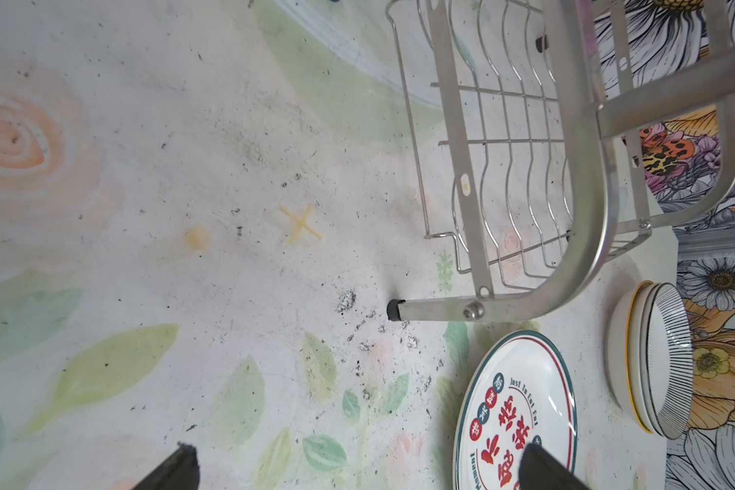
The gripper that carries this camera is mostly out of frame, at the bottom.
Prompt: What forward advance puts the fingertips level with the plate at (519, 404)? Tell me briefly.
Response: About 175 millimetres.

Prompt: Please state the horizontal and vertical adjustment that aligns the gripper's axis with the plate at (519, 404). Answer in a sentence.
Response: It's 161 millimetres to the right and 162 millimetres down.

